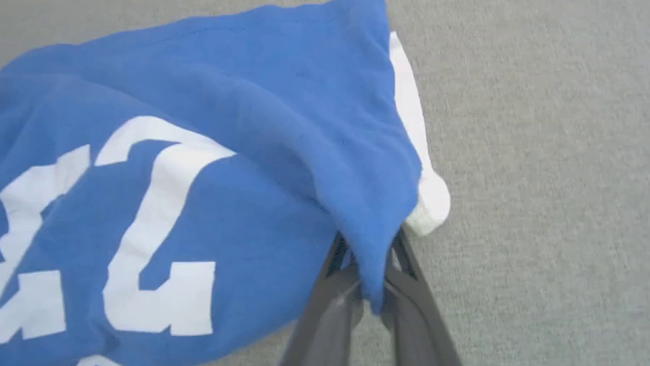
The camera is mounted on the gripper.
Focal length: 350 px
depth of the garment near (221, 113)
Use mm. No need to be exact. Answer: Approximately 191mm
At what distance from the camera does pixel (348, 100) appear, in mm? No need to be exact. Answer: Approximately 190mm
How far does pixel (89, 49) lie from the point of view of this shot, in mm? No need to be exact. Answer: Approximately 250mm
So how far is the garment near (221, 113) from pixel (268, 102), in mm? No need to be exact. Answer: Approximately 29mm
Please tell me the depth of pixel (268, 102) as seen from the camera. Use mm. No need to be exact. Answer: Approximately 180mm
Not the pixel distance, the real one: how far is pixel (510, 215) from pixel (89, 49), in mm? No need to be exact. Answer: Approximately 287mm
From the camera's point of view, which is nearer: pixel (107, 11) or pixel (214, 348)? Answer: Pixel (214, 348)
